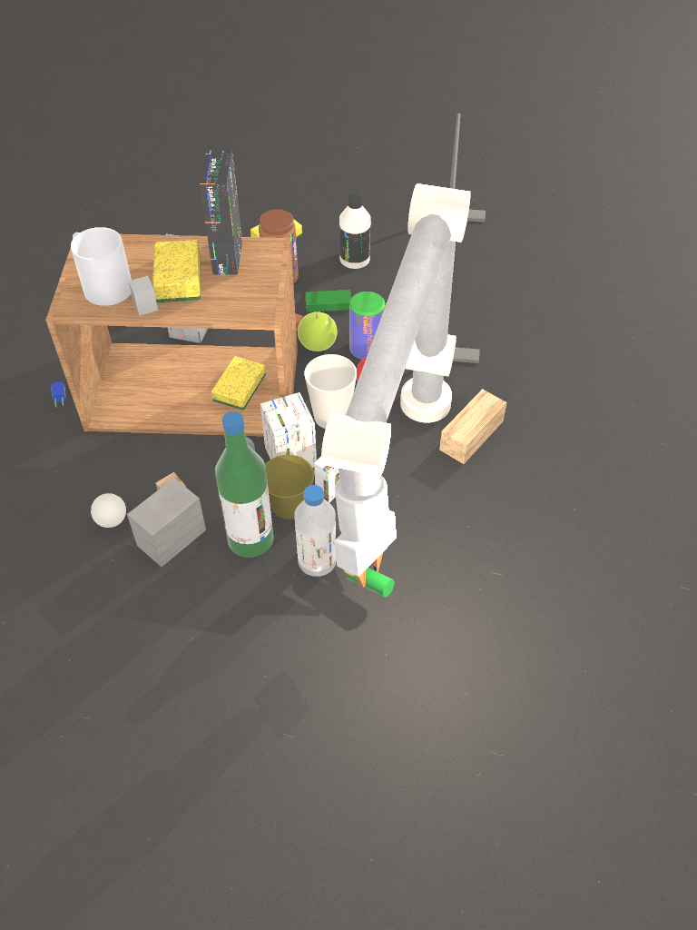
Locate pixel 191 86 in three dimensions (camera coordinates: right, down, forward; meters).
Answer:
(-0.406, -0.974, 2.414)

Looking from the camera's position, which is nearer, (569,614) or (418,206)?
(418,206)

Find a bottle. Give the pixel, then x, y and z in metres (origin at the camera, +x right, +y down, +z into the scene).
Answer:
[315,533], at (-0.050, 0.103, 1.412)

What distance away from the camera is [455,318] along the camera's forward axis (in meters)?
1.88

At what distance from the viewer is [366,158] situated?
221.8cm

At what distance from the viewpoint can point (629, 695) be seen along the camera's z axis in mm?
1382

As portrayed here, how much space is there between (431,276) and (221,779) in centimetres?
75.6

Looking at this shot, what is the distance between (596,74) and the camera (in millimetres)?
2446

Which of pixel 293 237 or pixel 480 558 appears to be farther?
pixel 293 237

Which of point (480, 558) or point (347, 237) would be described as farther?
point (347, 237)

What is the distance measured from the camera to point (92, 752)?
1.33 meters

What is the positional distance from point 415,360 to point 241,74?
49.54 inches

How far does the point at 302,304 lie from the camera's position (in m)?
1.91

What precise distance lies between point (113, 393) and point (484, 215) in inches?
35.58

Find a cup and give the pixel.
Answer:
(329,379)

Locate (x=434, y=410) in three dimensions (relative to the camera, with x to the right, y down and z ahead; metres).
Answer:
(0.154, -0.097, 1.684)

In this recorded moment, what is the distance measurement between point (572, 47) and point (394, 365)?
1720 mm

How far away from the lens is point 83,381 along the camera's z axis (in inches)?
65.05

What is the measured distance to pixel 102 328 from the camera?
5.766 ft
